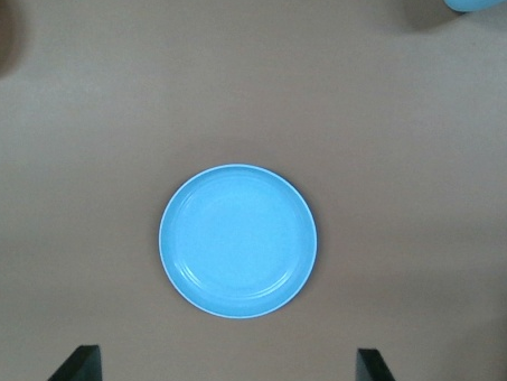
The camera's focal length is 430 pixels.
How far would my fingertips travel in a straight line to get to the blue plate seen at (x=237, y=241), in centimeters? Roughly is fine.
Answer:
about 40 centimeters
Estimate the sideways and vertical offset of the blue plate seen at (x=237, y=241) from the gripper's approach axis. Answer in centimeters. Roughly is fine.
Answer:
left by 2 centimeters and down by 4 centimeters
